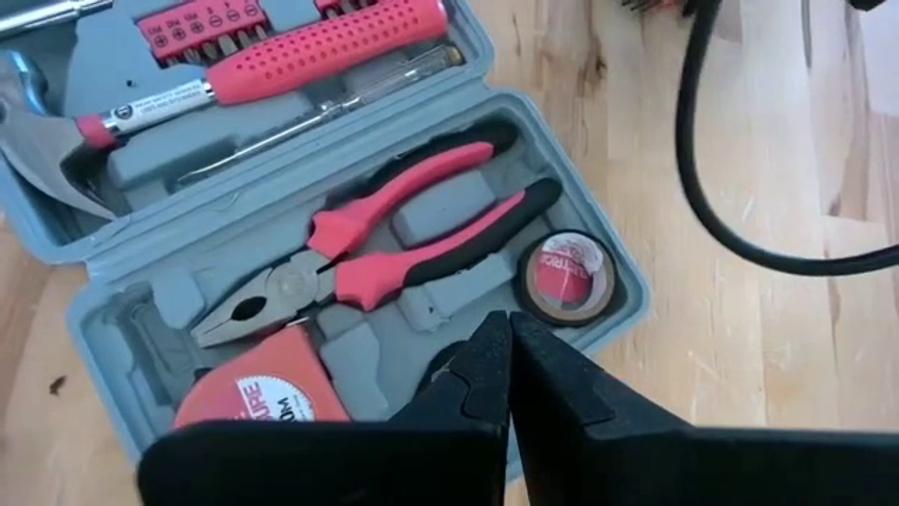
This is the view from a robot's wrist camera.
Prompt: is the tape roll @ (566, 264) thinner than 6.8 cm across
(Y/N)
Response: Y

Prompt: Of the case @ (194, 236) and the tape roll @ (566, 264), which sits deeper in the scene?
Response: It would be the tape roll.

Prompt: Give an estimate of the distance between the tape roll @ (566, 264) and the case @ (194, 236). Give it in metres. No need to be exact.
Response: They're about 0.15 m apart.

